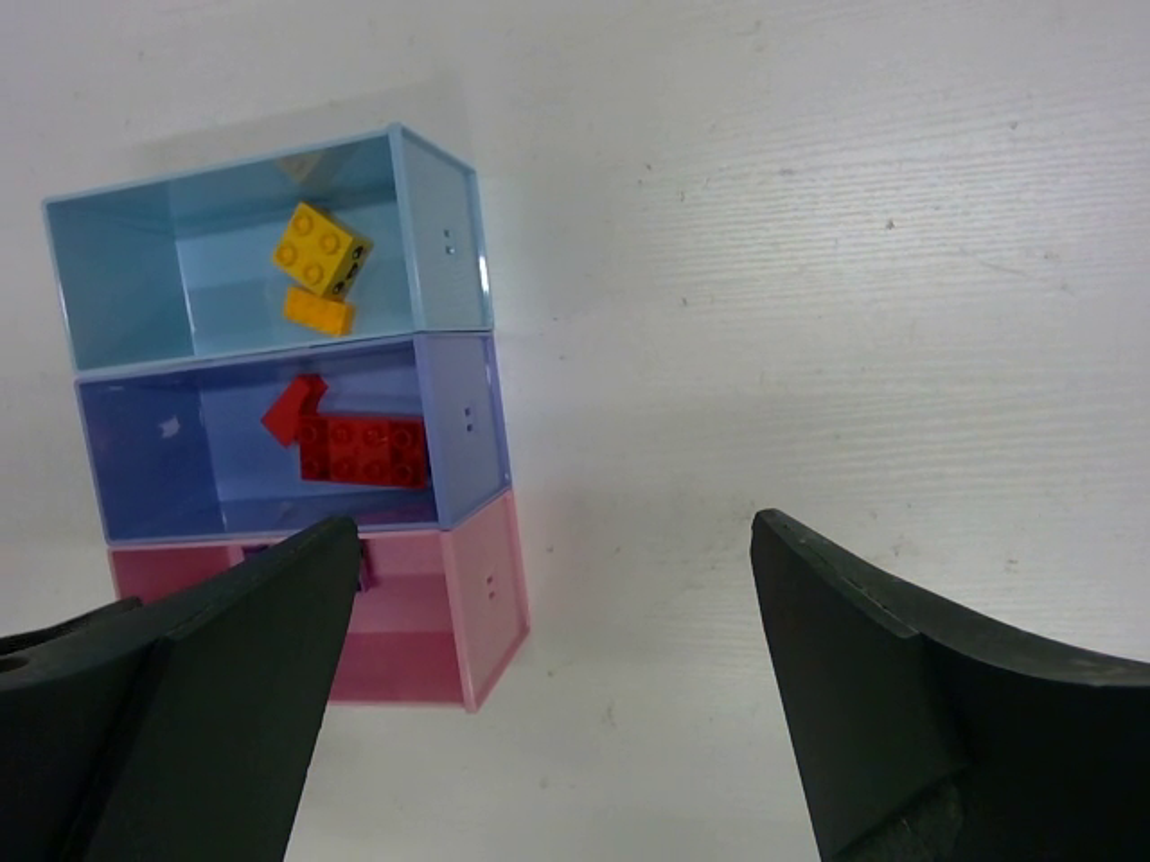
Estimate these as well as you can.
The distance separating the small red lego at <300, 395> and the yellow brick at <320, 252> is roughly 6.7 centimeters.
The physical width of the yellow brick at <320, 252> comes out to 3.6 centimeters.
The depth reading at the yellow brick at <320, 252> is 31.7 centimeters.
